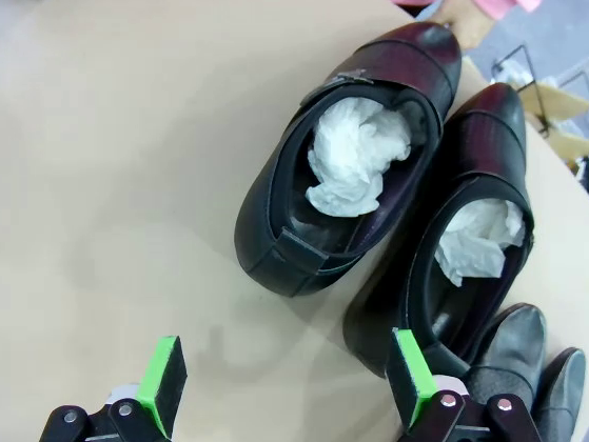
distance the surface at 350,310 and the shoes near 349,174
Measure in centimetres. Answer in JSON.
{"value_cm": 9.9}
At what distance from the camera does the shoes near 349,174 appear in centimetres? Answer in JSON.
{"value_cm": 21.5}
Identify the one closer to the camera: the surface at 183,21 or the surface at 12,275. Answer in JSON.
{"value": "surface at 12,275"}
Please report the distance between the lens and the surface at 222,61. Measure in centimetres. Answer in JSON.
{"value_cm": 27.9}
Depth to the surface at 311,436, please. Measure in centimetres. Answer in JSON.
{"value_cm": 24.2}
